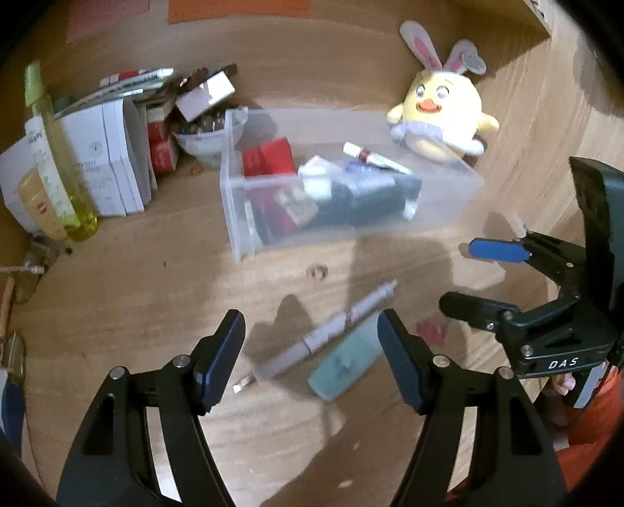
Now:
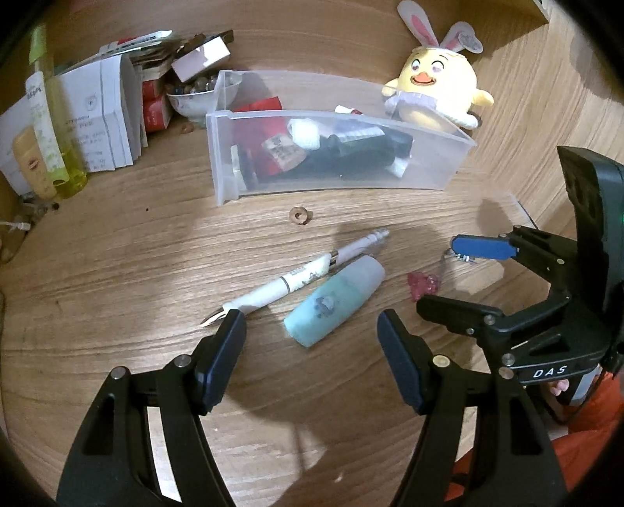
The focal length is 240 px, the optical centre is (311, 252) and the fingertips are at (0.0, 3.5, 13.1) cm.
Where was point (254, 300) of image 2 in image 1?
[280, 364]
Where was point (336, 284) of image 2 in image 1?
[352, 344]
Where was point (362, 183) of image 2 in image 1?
[374, 231]
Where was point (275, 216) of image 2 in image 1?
[292, 272]
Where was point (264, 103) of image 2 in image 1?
[273, 146]
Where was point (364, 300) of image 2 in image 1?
[378, 355]
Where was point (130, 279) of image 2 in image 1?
[157, 337]
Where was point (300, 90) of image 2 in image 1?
[307, 126]
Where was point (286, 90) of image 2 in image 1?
[292, 124]
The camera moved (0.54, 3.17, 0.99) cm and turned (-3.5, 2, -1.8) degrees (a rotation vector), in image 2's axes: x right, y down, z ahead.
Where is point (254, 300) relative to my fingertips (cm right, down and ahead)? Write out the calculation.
Match in image 1: (280, 364)
Lens distortion: too large to triangulate
Estimated depth ≈ 12.9 cm
Right of the camera ≈ -3.2 cm
Down from the camera ≈ 2.7 cm
Offset = (right, down, depth) - fingertips = (-3.2, 2.7, 12.9) - (0.0, 3.5, 13.1) = (-3.2, -0.8, -0.2) cm
Is that point where the fingertips would close? maybe
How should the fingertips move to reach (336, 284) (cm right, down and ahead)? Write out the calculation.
Match in image 1: (352, 344)
Lens distortion: too large to triangulate
Estimated depth ≈ 13.8 cm
Right of the camera = (x - centre x) × depth / focal length = (336 - 311) × 13.8 / 240 = 1.4 cm
Down from the camera = (y - centre y) × depth / focal length = (284 - 252) × 13.8 / 240 = 1.8 cm
Offset = (right, down, depth) - fingertips = (1.4, 1.8, 13.8) - (0.0, 3.5, 13.1) = (1.4, -1.7, 0.7) cm
Is that point where the fingertips would close? maybe
